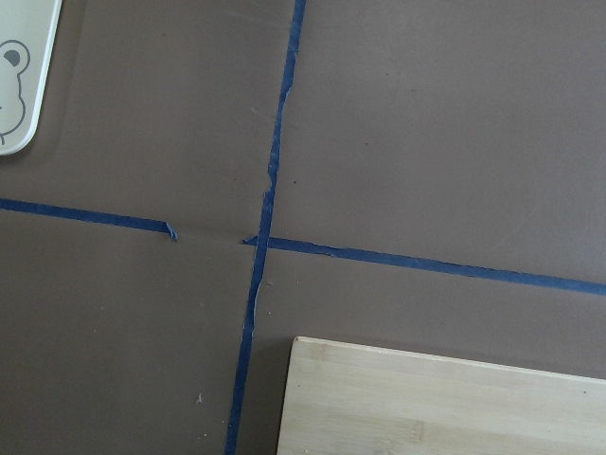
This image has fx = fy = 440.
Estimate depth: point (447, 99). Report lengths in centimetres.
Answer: 40.3 centimetres
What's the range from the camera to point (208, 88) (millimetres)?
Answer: 408 millimetres
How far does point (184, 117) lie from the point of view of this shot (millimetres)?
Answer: 407 millimetres
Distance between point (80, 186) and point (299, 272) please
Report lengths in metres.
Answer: 0.219 metres
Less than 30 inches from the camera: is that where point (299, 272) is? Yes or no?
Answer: Yes
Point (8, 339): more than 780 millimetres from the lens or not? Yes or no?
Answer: No
